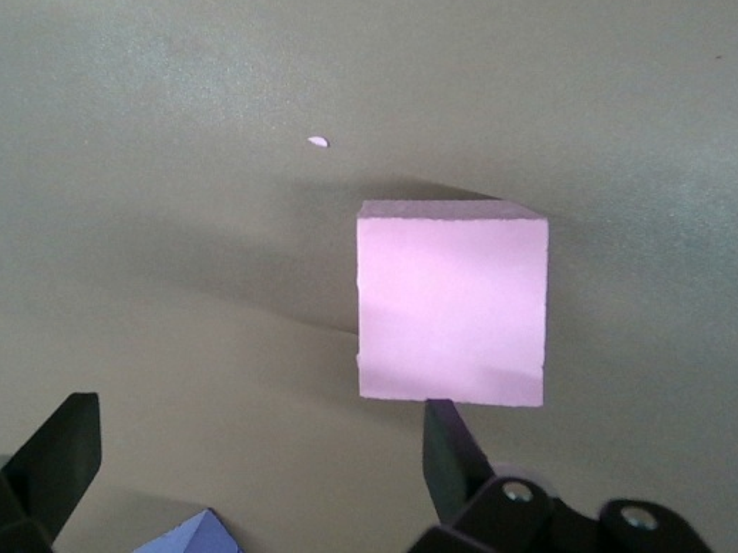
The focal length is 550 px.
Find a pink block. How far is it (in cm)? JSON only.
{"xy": [452, 269], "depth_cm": 17.6}
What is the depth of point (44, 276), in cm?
27.0
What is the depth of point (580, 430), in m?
0.236
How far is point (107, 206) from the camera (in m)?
0.259
